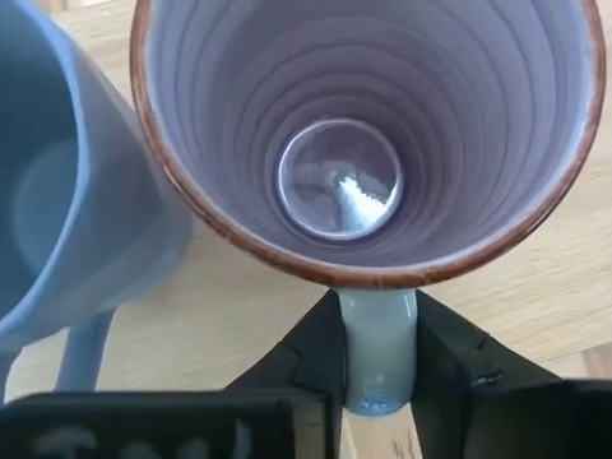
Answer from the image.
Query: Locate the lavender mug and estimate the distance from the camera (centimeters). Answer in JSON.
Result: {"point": [362, 128], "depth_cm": 15.4}
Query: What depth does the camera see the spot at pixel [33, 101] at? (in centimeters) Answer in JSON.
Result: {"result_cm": 13.8}
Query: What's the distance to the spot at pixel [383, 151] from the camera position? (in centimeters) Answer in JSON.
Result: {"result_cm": 15.4}
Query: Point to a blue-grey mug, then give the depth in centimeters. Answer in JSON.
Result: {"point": [5, 191], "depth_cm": 16.2}
